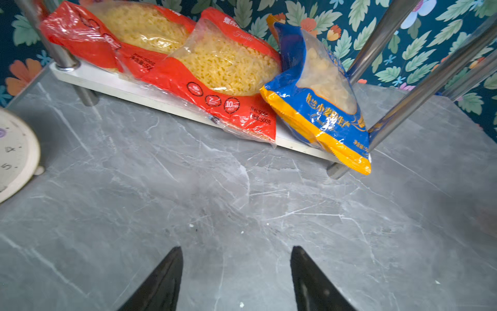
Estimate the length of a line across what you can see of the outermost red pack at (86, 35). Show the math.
Actual span ≈ 13.6 cm
Edges: (50, 15), (149, 70)
Span in pixels = √((149 - 50)² + (70 - 15)²) = 113 px
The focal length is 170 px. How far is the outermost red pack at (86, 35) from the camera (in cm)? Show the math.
Depth = focal length · actual span / span in pixels = 170 · 13.6 / 113 = 20.5 cm
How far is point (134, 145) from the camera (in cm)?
28.3
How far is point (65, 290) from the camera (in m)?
0.178
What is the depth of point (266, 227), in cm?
24.7
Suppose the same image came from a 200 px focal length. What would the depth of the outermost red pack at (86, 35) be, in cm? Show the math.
Depth = focal length · actual span / span in pixels = 200 · 13.6 / 113 = 24.1 cm
